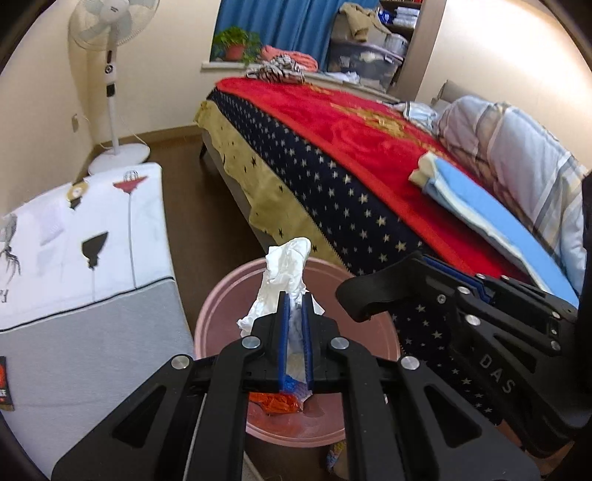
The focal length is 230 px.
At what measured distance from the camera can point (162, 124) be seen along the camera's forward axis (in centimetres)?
113.0

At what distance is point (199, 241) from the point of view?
770 mm

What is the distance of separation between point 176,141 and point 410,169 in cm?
144.1

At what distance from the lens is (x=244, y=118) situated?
53.4 cm

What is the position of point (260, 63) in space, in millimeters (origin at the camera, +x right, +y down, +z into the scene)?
(-251, -1222, 1197)

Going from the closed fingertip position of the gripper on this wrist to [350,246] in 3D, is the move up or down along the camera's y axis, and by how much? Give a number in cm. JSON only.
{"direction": "up", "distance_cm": 2.8}

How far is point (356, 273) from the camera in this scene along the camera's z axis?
0.322 m

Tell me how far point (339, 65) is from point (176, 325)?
99.31 inches

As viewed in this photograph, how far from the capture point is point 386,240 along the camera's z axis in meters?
0.264

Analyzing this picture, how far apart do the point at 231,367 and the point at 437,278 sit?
11.6 cm

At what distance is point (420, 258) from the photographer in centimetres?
13.5

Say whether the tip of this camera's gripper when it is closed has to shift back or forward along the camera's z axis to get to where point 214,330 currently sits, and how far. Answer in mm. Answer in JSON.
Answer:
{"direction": "forward", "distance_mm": 119}

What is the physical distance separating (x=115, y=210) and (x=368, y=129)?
1.720ft

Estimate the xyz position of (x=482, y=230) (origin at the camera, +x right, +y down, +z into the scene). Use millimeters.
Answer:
(223, -14, 206)

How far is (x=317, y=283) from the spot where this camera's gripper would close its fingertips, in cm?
21.6

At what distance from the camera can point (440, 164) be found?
270mm

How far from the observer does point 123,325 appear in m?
0.191

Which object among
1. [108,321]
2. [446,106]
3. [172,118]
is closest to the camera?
[108,321]

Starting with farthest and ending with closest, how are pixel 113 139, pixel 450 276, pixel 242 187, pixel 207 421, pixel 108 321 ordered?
pixel 113 139, pixel 242 187, pixel 108 321, pixel 450 276, pixel 207 421

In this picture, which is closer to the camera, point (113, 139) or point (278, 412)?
point (278, 412)

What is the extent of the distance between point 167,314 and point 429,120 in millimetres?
1239

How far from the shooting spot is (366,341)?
0.301 metres

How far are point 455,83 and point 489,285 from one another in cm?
274.5

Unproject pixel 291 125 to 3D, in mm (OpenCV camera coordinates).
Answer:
(-11, -220, 394)

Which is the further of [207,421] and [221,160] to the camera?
[221,160]

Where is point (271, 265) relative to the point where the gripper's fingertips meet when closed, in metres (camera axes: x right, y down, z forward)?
(-0.018, -0.019, 0.025)

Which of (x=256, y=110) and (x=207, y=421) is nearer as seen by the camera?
(x=207, y=421)
